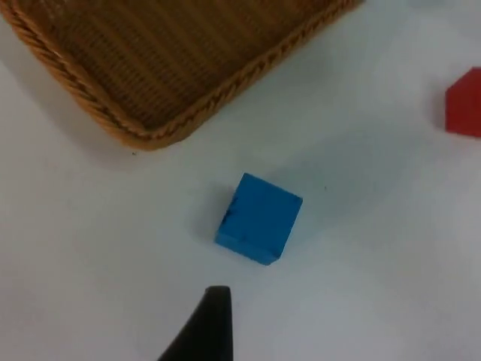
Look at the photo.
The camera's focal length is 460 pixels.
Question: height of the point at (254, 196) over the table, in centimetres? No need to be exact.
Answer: 5 centimetres

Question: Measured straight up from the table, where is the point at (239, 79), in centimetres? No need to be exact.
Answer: 7 centimetres

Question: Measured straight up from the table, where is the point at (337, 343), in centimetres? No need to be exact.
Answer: 0 centimetres

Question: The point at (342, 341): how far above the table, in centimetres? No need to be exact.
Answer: 0 centimetres

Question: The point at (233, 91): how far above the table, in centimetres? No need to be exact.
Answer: 6 centimetres

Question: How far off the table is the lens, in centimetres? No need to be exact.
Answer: 37 centimetres

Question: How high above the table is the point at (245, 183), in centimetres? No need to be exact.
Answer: 5 centimetres

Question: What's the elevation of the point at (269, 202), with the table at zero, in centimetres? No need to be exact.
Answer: 5 centimetres

